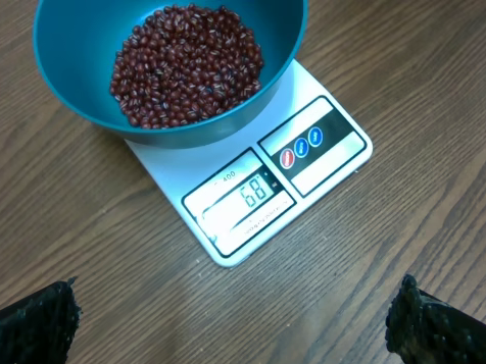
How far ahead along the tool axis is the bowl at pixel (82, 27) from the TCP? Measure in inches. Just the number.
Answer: 7.5
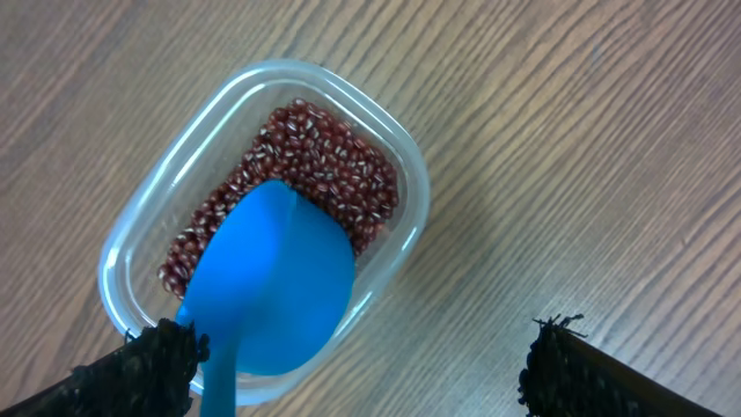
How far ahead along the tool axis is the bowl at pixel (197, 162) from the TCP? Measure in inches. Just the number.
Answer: 4.0
